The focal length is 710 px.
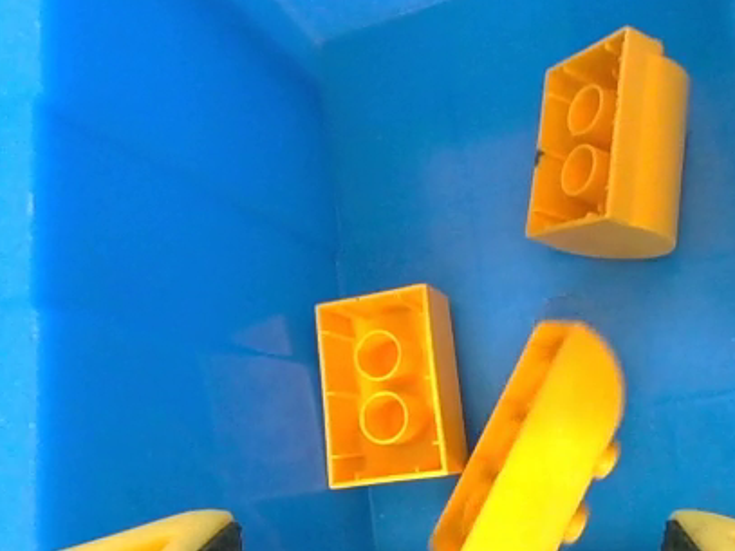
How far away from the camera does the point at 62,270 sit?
120mm

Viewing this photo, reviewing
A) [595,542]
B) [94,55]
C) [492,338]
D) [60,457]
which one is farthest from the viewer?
[492,338]

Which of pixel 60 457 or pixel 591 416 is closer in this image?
pixel 60 457

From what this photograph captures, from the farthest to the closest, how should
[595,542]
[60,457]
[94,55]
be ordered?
[595,542] > [94,55] > [60,457]

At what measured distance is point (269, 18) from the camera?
0.210 m

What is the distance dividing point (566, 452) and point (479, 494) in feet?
0.071

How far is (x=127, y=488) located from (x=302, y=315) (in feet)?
0.254

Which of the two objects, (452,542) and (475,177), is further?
(475,177)

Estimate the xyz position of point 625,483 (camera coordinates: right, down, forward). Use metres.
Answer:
(0.065, 0.052, 0.170)

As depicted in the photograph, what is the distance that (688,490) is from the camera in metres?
0.164

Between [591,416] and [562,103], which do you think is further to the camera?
[562,103]

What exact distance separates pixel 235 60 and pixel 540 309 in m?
0.104

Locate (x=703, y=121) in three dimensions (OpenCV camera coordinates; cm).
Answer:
(9.1, -4.2, 18.2)

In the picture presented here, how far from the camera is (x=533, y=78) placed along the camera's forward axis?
0.205 meters

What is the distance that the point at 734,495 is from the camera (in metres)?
0.159

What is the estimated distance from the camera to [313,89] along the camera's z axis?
0.751 ft

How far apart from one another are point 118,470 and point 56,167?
0.169ft

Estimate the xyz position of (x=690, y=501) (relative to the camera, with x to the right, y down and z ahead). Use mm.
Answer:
(79, 55, 163)

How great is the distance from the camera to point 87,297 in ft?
0.406

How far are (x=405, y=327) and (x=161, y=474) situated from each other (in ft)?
0.243

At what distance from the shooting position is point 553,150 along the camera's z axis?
0.179m

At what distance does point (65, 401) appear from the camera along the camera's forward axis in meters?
0.114

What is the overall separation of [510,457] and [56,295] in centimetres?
9.1
